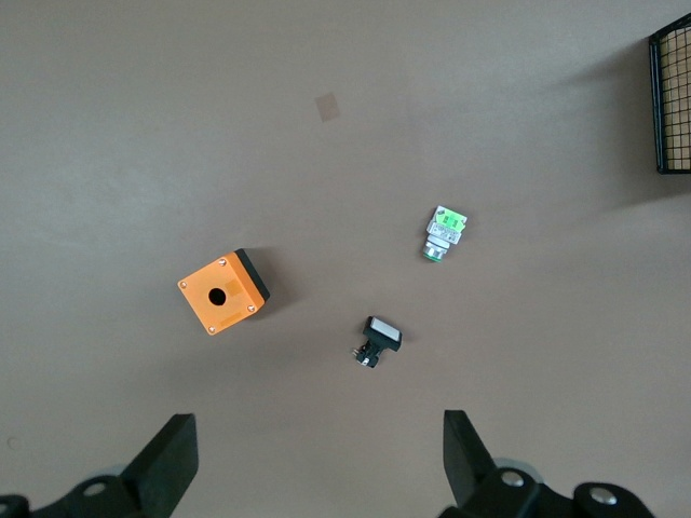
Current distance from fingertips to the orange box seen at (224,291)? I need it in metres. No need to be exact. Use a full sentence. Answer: The Euclidean distance from the gripper fingertips to the orange box seen at (224,291) is 0.37 m.
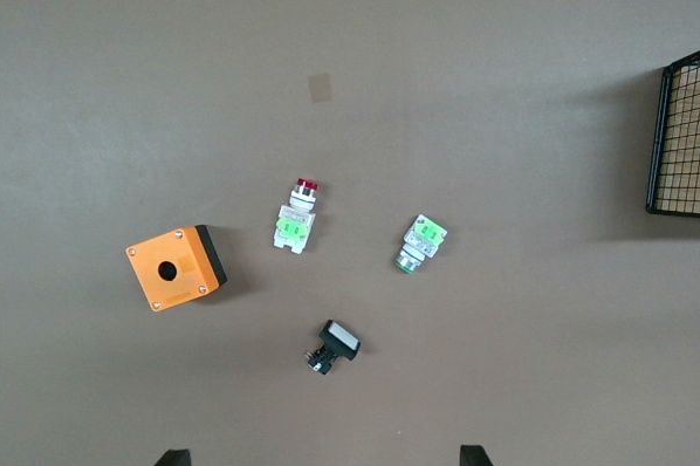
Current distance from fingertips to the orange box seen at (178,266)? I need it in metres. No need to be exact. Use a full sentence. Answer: The Euclidean distance from the gripper fingertips to the orange box seen at (178,266) is 0.39 m.
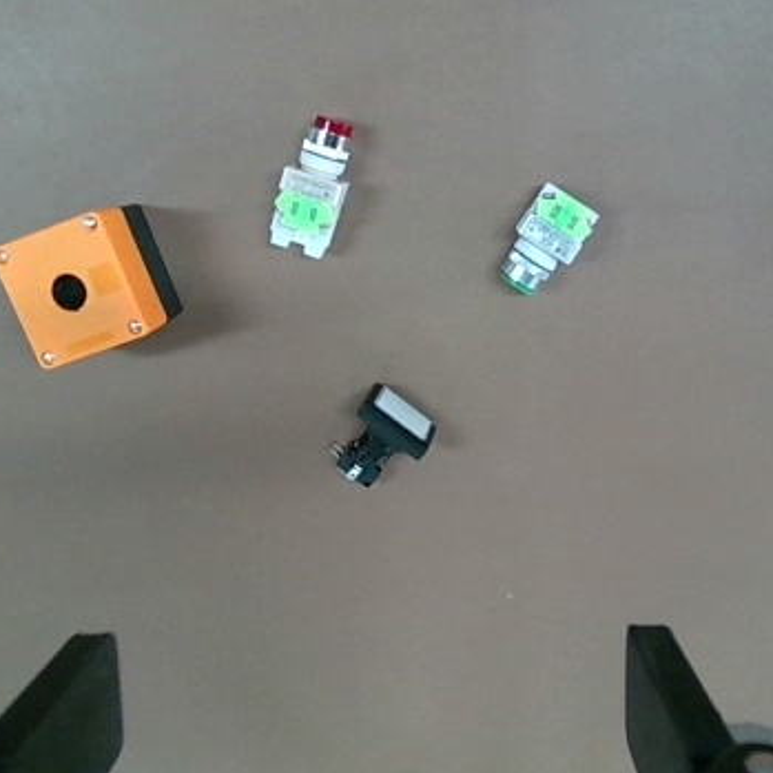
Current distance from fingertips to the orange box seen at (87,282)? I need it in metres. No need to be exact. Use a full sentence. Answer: The Euclidean distance from the gripper fingertips to the orange box seen at (87,282) is 0.39 m.
